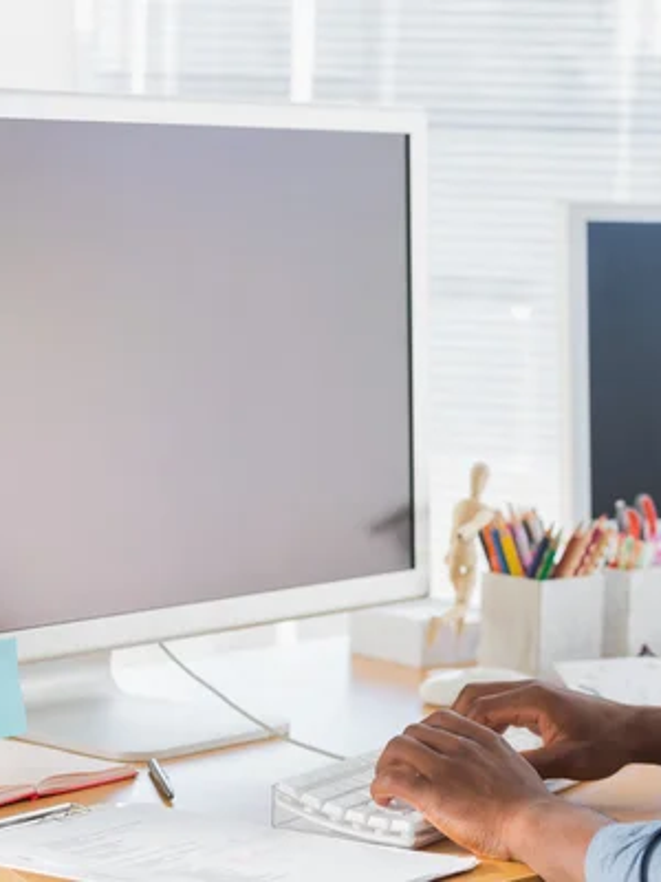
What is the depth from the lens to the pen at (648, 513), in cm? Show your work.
Edges: (643, 493), (654, 538)
Physical span across the line of sight ≈ 4.5 cm
Span in the image = √((654 − 643)² + (538 − 493)²) = 46 px
Focal length ≈ 3010 px
Distance = focal length × physical span ÷ span in the image = 3010 × 4.5 ÷ 46 = 294.5 cm
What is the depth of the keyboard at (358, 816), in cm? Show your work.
Edges: (271, 790), (538, 745)
Physical span across the line of sight ≈ 21.0 cm
Span in the image = √((538 − 271)² + (790 − 745)²) = 271 px
Distance = focal length × physical span ÷ span in the image = 3010 × 21.0 ÷ 271 = 233.2 cm
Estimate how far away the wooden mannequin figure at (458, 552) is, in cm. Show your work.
Edges: (474, 463), (434, 639)
Physical span across the line of sight ≈ 17.5 cm
Span in the image = √((474 − 434)² + (639 − 463)²) = 180 px
Distance = focal length × physical span ÷ span in the image = 3010 × 17.5 ÷ 180 = 292.6 cm
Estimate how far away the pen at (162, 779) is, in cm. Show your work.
Edges: (149, 759), (172, 804)
Physical span across the line of sight ≈ 4.0 cm
Span in the image = √((172 − 149)² + (804 − 759)²) = 51 px
Distance = focal length × physical span ÷ span in the image = 3010 × 4.0 ÷ 51 = 236.1 cm
